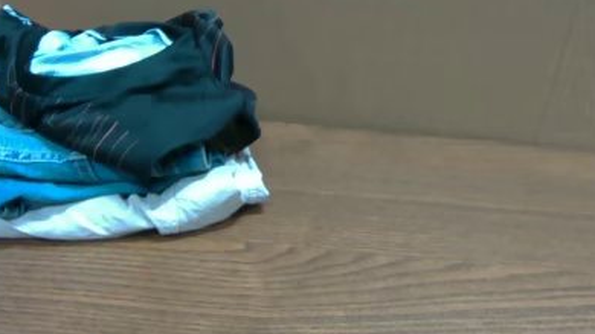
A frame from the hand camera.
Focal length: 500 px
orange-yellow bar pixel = No orange-yellow bar visible.
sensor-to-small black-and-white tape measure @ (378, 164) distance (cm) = No small black-and-white tape measure visible.
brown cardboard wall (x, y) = (469, 26)
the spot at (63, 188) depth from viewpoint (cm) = 39.3
